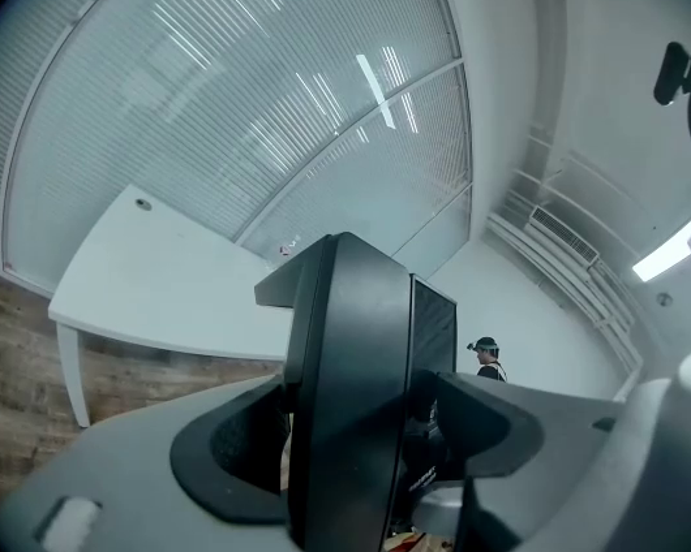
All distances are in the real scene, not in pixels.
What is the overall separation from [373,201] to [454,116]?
0.845 m

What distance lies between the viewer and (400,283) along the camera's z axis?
0.350 ft

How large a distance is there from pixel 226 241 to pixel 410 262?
1667 millimetres

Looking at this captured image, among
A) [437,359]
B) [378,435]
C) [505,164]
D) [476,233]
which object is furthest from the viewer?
[476,233]

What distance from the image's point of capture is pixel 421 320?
0.110 metres

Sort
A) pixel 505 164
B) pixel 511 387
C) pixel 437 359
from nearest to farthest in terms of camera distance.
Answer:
pixel 511 387, pixel 437 359, pixel 505 164

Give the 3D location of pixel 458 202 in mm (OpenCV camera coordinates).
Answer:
(1108, -743, 1712)

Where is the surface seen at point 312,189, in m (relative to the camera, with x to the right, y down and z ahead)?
(-0.173, -0.443, 0.959)

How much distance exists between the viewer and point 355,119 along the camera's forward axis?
80.0 centimetres

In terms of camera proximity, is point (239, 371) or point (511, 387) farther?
point (239, 371)

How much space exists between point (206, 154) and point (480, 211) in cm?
261.2

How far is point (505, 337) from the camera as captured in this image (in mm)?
1927

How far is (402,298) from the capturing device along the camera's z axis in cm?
10.5

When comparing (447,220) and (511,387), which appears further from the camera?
(447,220)

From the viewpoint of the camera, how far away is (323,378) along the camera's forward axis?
0.255ft

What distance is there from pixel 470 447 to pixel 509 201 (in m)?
3.324

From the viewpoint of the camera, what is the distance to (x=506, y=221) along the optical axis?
2.024 m

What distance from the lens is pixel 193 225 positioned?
698mm

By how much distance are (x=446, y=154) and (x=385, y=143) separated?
1.991 feet

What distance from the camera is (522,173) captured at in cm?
161.1

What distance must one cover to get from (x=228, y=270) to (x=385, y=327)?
0.793 metres

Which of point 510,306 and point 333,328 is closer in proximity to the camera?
point 333,328

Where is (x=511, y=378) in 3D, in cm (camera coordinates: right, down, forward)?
(197.3, 122.9, 172.4)
